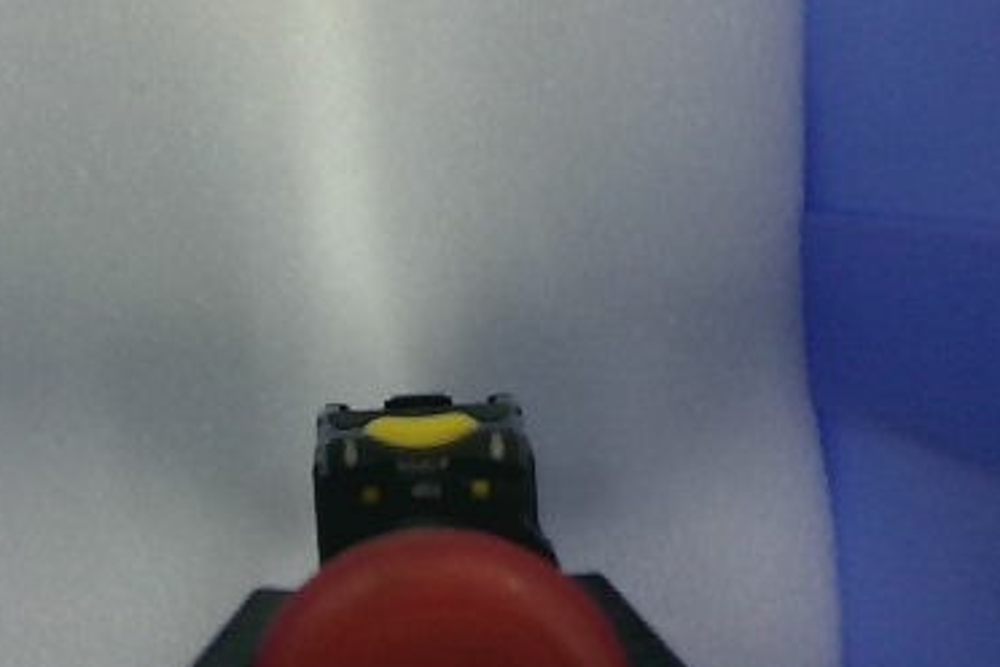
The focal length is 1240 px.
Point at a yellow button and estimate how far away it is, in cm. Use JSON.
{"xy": [399, 431], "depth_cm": 15.4}
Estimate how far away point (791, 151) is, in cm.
21.4
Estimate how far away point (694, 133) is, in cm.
21.5
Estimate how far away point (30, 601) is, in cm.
21.7
